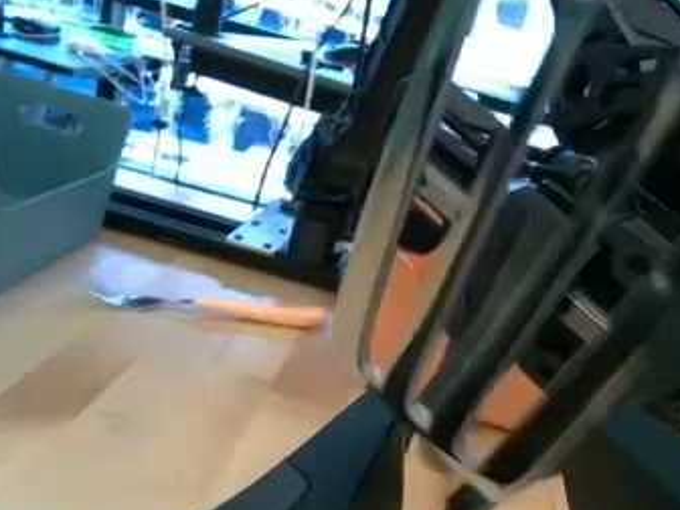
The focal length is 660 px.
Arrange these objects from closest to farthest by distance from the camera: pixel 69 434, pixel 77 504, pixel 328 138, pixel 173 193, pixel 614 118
pixel 614 118
pixel 77 504
pixel 69 434
pixel 328 138
pixel 173 193

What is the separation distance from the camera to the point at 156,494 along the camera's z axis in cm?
35.6

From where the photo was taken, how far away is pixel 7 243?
0.489 metres

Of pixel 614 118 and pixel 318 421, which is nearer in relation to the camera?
pixel 614 118

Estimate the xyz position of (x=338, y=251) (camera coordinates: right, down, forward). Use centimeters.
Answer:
(0.1, -0.2, 66.8)

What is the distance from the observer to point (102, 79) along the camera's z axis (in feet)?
6.749

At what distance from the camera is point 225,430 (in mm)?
420

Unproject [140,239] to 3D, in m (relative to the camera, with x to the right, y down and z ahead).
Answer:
(-0.190, -0.014, 0.665)

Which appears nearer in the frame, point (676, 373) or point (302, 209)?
point (676, 373)

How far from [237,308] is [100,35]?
2066 mm

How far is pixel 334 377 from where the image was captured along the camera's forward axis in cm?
51.0

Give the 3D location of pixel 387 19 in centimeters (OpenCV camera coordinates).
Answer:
(4.1, -19.2, 54.6)

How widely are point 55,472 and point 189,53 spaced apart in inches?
37.61

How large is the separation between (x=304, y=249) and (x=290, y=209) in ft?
0.395

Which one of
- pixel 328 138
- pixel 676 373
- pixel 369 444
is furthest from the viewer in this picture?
pixel 328 138

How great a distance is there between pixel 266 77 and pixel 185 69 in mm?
152

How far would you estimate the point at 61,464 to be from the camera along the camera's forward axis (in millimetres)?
364

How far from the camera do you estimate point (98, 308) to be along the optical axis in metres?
0.527

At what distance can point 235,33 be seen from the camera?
1225 mm

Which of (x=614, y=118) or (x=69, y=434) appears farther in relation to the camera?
(x=69, y=434)

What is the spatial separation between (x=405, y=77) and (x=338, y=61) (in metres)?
0.674

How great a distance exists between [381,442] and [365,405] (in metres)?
0.013

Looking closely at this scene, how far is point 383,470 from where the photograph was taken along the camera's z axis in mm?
78
